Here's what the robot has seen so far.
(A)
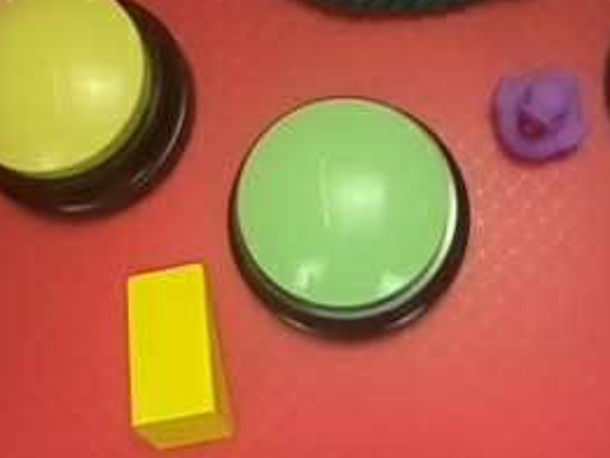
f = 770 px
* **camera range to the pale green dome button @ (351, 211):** 263 mm.
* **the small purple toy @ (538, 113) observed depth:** 267 mm.
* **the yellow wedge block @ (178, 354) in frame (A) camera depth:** 273 mm.
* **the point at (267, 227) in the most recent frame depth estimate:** 266 mm.
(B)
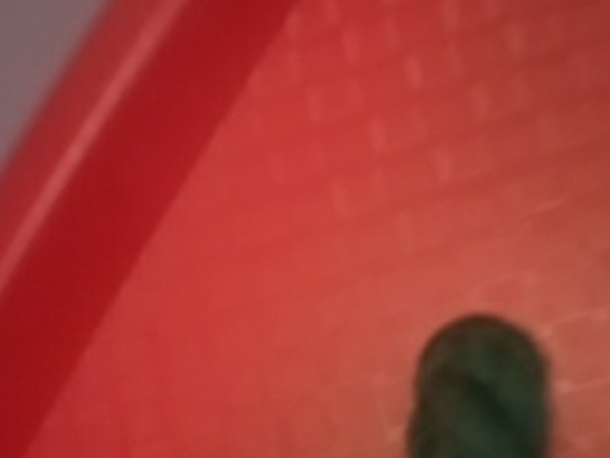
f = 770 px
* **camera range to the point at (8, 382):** 112 mm.
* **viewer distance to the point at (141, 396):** 113 mm.
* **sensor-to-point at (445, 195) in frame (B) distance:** 111 mm.
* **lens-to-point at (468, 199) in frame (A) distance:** 287 mm.
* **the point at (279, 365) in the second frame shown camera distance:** 109 mm.
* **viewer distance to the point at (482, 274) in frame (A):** 280 mm.
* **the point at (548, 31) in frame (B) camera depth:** 115 mm.
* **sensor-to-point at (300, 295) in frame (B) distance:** 111 mm.
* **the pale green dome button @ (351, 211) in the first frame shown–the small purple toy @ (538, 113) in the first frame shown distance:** 73 mm.
